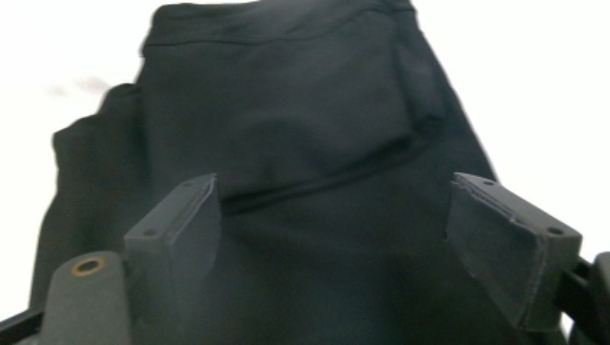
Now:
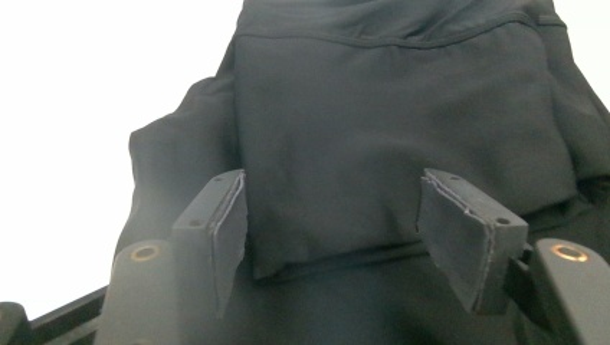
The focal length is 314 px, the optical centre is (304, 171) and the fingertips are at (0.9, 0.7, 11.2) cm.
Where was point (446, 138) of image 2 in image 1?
[322, 105]
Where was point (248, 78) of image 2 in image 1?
[154, 80]
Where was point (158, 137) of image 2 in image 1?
[79, 134]
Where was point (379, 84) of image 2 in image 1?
[268, 70]
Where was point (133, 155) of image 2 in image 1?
[55, 152]
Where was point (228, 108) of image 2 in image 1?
[138, 105]
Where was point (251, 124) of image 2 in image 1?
[158, 113]
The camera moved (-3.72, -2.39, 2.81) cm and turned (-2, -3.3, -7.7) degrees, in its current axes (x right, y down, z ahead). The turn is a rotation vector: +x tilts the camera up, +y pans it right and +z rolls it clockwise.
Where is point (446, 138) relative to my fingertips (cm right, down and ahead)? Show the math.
In image 1: (322, 105)
Lens distortion: small
Without the rotation = (322, 105) rotated by (2, 3.3, 7.7) degrees = (350, 97)
Shift in x = 350 - 446 = -96 px
Pixels from centre = 350 - 304 = 46 px
Depth = (focal length × move right - pixels from centre × move ahead) / shift = (314 × (-3.72) - 46 × 2.81) / (-96) = (-1168.08 - 129.26) / (-96) = -1297.34 / (-96) = 13.5 cm
Right of the camera = (x - centre x) × depth / focal length = (446 - 304) × 13.5 / 314 = 6.1 cm
Down from the camera = (y - centre y) × depth / focal length = (138 - 171) × 13.5 / 314 = -1.4 cm
Offset = (right, down, depth) - fingertips = (6.1, -1.4, 13.5) - (0.9, 0.7, 11.2) = (5.2, -2.1, 2.3) cm
Would closing now pinch that exact spot? no
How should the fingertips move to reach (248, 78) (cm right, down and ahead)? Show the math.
In image 1: (154, 80)
Lens distortion: small
Without the rotation = (154, 80) rotated by (2, 3.3, 7.7) degrees = (188, 52)
Shift in x = 188 - 248 = -60 px
Pixels from centre = 188 - 304 = -116 px
Depth = (focal length × move right - pixels from centre × move ahead) / shift = (314 × (-3.72) - (-116) × 2.81) / (-60) = (-1168.08 - (-325.96)) / (-60) = -842.12 / (-60) = 14.0 cm
Right of the camera = (x - centre x) × depth / focal length = (248 - 304) × 14.0 / 314 = -2.5 cm
Down from the camera = (y - centre y) × depth / focal length = (78 - 171) × 14.0 / 314 = -4.1 cm
Offset = (right, down, depth) - fingertips = (-2.5, -4.1, 14.0) - (0.9, 0.7, 11.2) = (-3.4, -4.8, 2.8) cm
Would closing now pinch that exact spot? no
